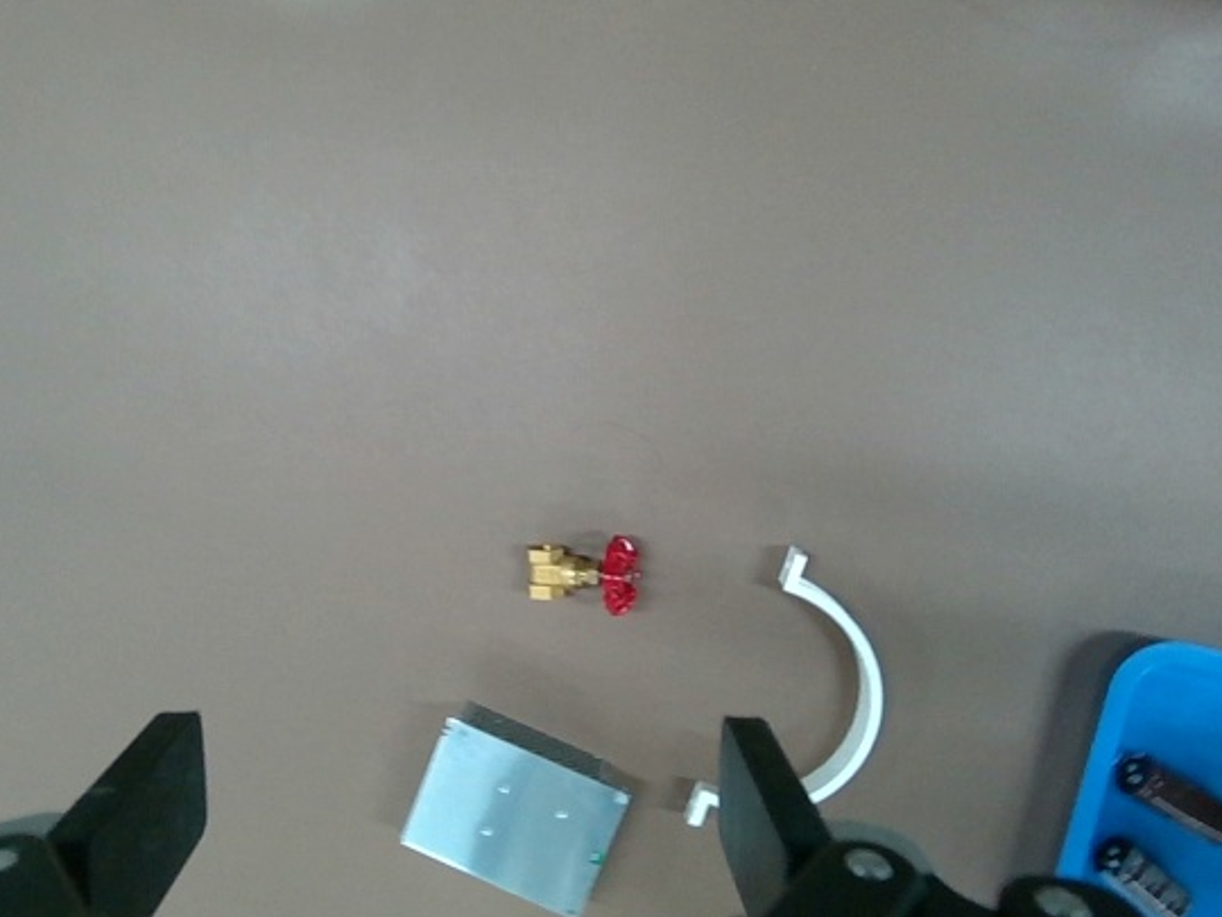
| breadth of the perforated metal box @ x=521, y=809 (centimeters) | 13.1 |
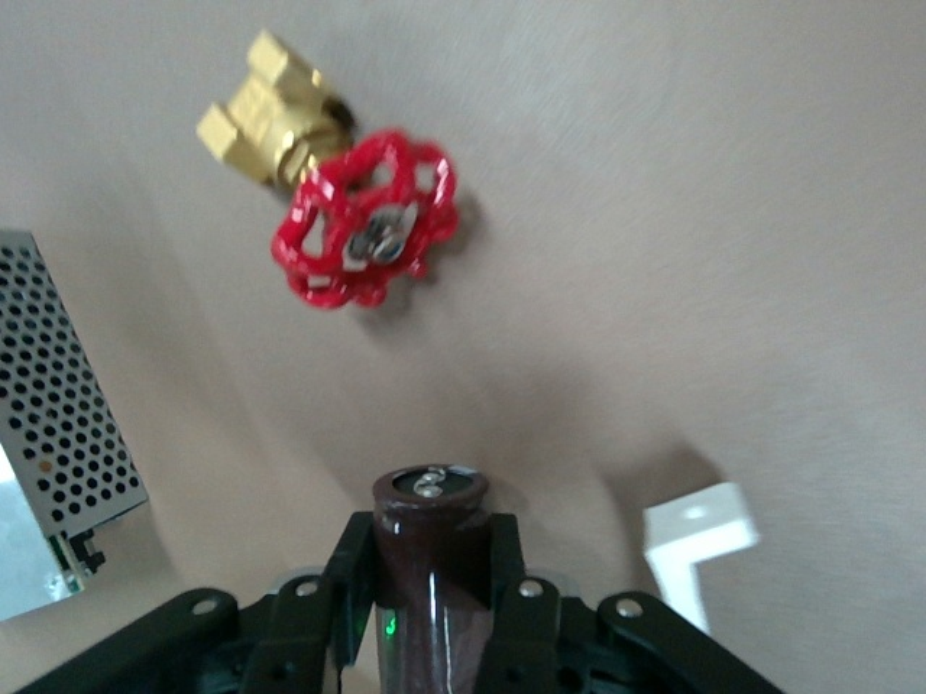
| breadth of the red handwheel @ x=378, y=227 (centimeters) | 4.7 |
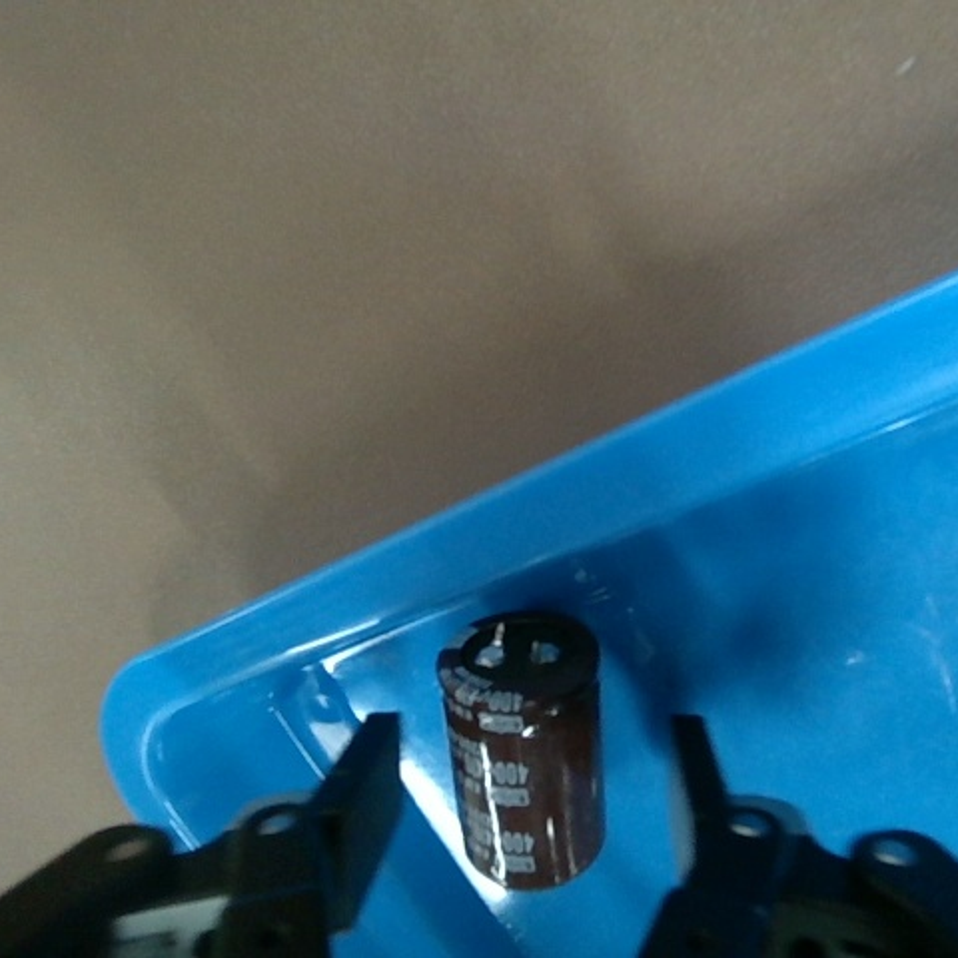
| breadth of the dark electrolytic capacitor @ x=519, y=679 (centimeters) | 2.6 |
